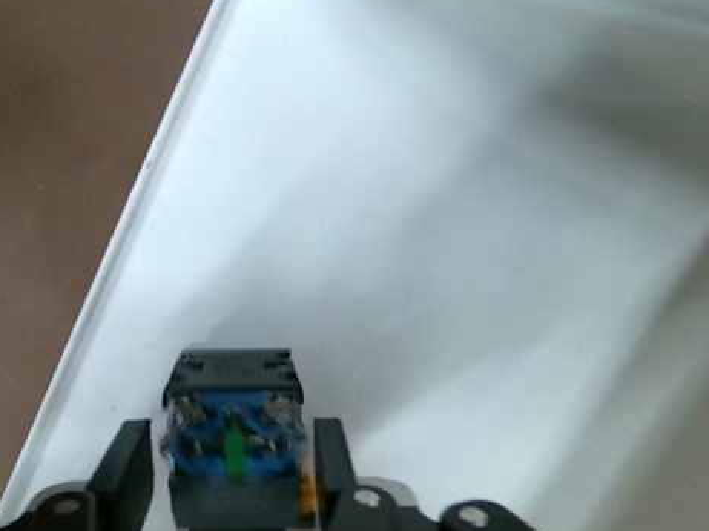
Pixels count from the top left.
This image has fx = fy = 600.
what's the in-plane offset to the drawer at (438, 171) from the tool tip's line
Report lengths in inches. right by 2.5 inches, up by 3.0 inches
